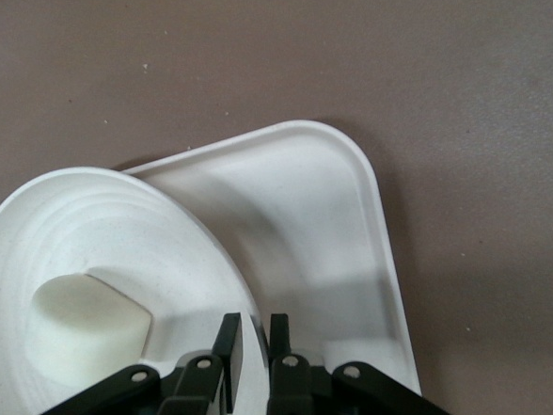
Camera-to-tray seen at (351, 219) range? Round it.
16 centimeters

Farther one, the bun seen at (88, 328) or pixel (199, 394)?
The bun seen at (88, 328)

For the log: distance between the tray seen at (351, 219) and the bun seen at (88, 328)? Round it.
14 centimeters

